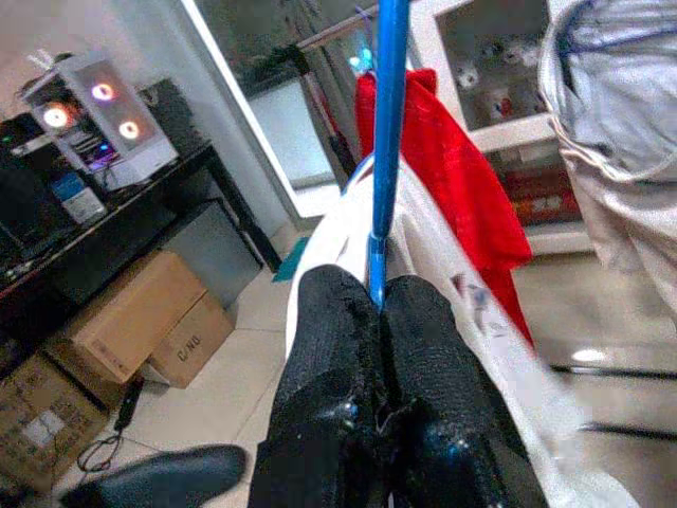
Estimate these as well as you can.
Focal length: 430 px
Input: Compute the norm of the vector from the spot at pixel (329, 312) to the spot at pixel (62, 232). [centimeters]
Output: 131.4 centimeters
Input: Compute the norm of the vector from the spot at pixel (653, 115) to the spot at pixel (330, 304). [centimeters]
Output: 65.7 centimeters
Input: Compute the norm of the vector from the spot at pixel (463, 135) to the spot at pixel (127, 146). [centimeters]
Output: 106.0 centimeters
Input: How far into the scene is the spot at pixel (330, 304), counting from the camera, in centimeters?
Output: 7.6 centimeters
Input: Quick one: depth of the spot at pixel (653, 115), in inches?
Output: 21.8 inches
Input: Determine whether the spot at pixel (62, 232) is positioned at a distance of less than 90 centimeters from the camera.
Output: No
